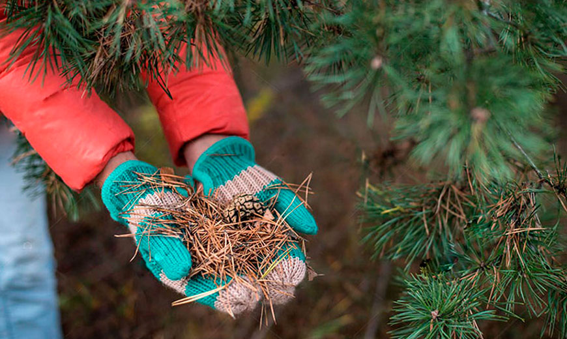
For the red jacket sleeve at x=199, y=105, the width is 10.6 cm.
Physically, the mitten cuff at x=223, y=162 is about 8.0 cm in length.
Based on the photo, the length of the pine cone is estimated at 4.6 cm.
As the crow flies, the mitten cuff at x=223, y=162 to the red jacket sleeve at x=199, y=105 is 7.7 cm.
